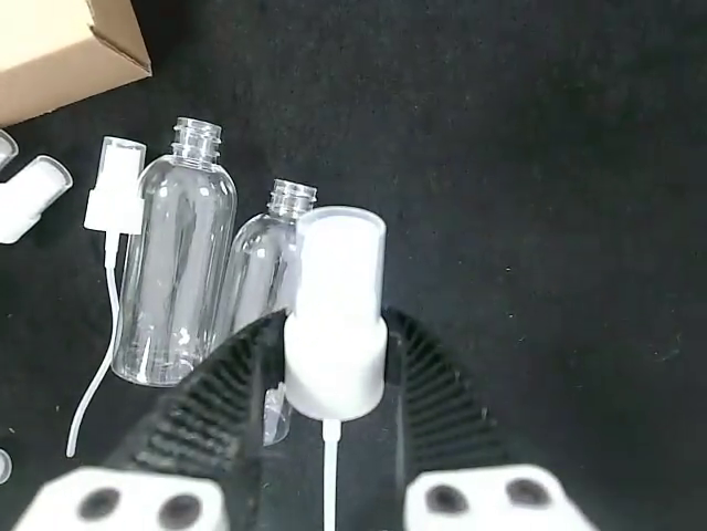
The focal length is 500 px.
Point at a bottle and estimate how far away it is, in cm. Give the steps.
Location: (178, 259)
Edge pixels: (155, 385), (199, 121)
Size in the image = sqrt((199 - 155)^2 + (385 - 121)^2) = 268 px
Actual size ≈ 11.9 cm
Distance from the camera = focal length * actual size / size in the image = 500 * 11.9 / 268 = 22.2 cm
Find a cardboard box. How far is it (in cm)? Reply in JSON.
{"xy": [67, 50], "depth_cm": 18.2}
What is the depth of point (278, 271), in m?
0.21
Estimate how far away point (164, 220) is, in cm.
21.5
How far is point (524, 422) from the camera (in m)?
0.24
